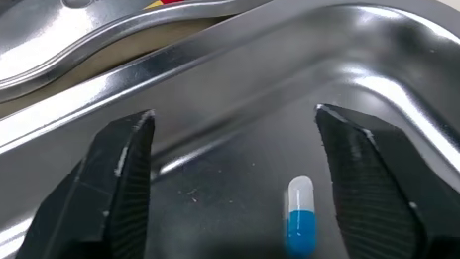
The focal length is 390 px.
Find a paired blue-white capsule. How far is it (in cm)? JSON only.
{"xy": [300, 202], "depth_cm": 12.0}
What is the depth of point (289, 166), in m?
0.128
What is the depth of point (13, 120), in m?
0.112
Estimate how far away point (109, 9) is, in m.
0.181
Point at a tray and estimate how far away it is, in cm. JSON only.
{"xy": [234, 91], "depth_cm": 13.2}
